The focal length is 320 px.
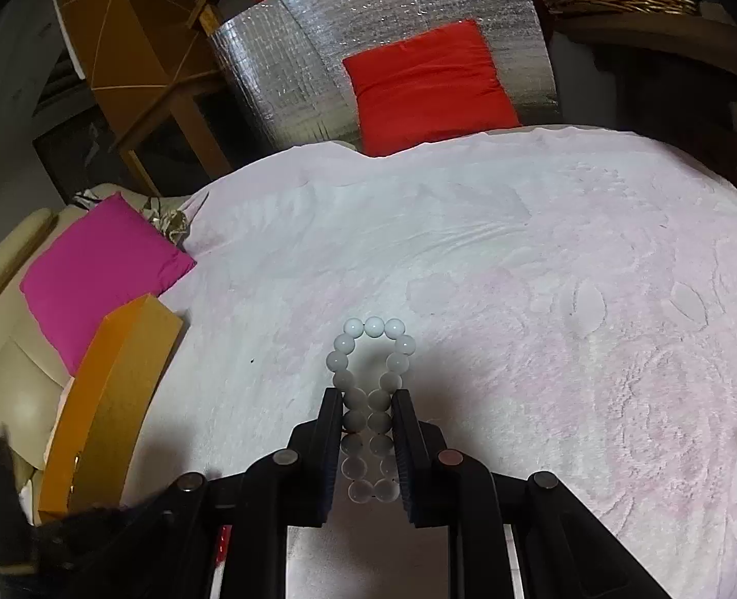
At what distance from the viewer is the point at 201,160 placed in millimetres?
869

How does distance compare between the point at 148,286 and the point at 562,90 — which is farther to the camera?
the point at 562,90

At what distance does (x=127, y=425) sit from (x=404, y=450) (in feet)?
1.094

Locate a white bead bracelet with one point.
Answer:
(372, 327)

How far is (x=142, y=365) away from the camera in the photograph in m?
0.289

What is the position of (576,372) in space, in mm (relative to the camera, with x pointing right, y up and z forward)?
(126, -42, 157)

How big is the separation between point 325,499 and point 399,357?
0.259 feet

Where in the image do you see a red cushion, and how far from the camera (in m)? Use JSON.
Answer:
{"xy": [423, 81], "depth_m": 0.654}

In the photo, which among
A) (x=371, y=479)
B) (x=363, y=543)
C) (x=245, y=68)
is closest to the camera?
(x=371, y=479)

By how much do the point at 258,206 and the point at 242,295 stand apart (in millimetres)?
302

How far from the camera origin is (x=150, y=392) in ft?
0.951

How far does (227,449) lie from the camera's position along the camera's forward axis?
21.2cm

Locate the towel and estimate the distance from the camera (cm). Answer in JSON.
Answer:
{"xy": [536, 272], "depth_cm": 22.3}

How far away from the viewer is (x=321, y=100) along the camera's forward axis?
2.892 feet

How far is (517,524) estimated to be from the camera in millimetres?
59

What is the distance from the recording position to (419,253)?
0.291m

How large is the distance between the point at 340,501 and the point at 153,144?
1207 millimetres

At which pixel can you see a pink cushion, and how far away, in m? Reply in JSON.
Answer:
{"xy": [100, 272], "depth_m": 0.484}

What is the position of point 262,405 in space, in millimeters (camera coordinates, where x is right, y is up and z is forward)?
(-85, -85, 234)

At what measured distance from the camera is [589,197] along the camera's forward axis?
0.268m

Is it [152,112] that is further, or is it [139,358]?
[152,112]

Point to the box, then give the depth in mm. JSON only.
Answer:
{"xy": [111, 405], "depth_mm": 238}
